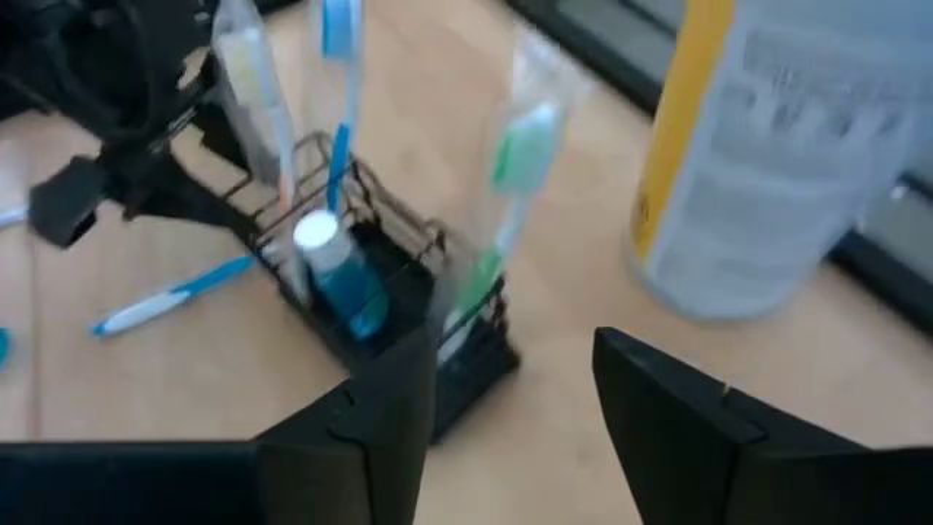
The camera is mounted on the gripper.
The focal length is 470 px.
(1) Suppose the image is cut in two down the middle and only the right piece is saved. Is the white cap at (322,239) in the saved piece?
Solution: no
(2) In the camera view, which side of the white cap at (322,239), left or right, faces away from the gripper?
Solution: left
